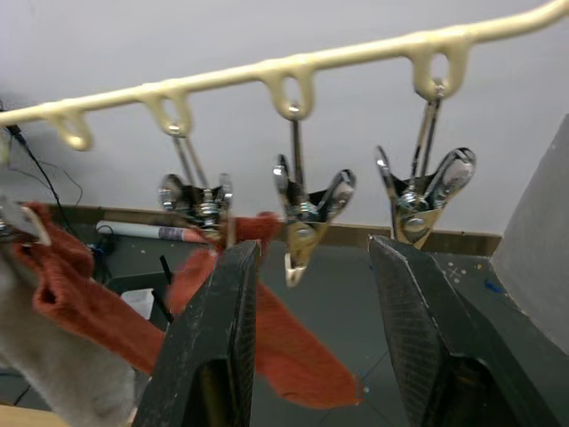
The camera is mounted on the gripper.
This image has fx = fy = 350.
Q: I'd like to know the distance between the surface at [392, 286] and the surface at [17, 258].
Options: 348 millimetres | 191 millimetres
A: 191 millimetres
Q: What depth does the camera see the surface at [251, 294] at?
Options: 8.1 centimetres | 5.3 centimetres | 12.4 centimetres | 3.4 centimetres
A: 8.1 centimetres
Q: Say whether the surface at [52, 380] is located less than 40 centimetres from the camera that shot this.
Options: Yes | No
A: Yes
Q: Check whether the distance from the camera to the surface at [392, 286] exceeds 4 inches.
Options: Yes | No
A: No
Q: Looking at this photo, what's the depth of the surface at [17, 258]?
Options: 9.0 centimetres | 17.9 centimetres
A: 17.9 centimetres
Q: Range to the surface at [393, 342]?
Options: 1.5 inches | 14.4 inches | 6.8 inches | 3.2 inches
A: 3.2 inches
